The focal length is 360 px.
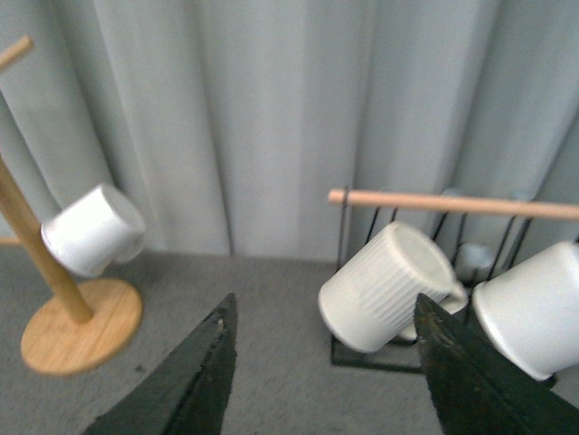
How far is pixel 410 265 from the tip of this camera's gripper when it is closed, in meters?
0.20

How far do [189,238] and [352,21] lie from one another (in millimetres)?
338

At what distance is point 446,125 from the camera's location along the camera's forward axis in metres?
0.38

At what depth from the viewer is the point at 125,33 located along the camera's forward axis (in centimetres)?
32.8

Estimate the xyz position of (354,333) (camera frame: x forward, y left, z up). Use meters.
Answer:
(0.316, -0.056, -0.098)

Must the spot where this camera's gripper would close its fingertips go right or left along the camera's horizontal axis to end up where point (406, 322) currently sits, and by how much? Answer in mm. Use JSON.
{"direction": "right", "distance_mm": 92}

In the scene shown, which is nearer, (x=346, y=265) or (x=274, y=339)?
(x=346, y=265)

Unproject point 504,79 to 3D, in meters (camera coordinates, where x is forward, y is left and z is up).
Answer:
(0.382, -0.229, 0.152)

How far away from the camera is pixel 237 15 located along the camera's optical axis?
34.4 cm

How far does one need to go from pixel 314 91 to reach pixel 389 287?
0.691 feet

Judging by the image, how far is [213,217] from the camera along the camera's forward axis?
48.2 cm

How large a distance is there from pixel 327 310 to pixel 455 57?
0.27 m

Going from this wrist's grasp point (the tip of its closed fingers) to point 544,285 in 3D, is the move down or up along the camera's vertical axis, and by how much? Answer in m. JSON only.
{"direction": "down", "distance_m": 0.029}

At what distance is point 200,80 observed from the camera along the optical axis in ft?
1.22

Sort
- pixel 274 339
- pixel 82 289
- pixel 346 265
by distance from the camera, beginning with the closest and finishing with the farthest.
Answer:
pixel 346 265 → pixel 274 339 → pixel 82 289

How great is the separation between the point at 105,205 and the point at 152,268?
18.7 cm

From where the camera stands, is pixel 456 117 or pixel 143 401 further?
pixel 456 117

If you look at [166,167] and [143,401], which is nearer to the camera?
[143,401]

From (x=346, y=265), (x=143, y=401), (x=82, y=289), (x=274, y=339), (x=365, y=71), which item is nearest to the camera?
(x=143, y=401)

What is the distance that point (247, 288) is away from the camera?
1.546 ft

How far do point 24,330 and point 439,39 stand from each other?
0.56 m

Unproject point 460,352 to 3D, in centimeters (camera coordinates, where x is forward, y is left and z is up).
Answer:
(7.6, -3.6, -2.8)

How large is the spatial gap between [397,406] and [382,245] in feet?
0.55

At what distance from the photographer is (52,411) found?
35.0 cm

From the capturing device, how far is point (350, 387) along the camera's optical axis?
1.187ft

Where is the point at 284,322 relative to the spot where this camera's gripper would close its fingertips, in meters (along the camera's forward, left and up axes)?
(0.328, 0.014, -0.097)

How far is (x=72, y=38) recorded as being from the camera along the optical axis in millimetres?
366
